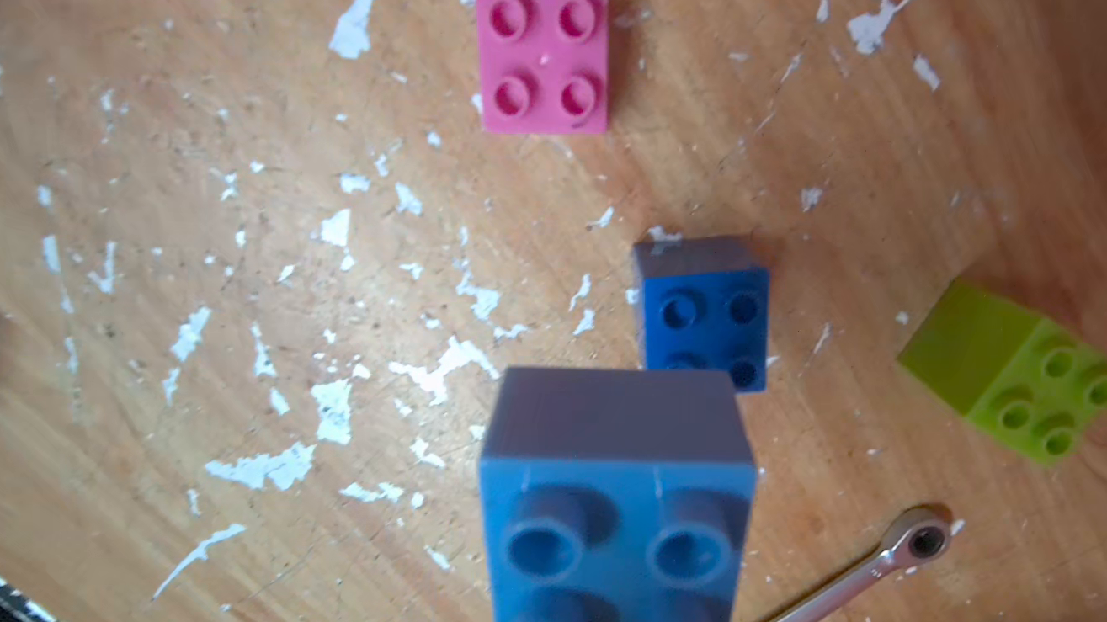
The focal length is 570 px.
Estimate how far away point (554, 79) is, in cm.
14.0
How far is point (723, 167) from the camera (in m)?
0.17
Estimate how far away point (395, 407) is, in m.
0.19
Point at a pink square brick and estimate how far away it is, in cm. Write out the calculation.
Pixel: (544, 23)
Opposite edges: (480, 58), (607, 58)
Apparent size = 607 - 480 = 127 px
Actual size ≈ 3.1 cm
Depth = focal length * actual size / apparent size = 570 * 3.1 / 127 = 13.9 cm
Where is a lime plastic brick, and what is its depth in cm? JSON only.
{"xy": [1026, 381], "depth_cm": 15.1}
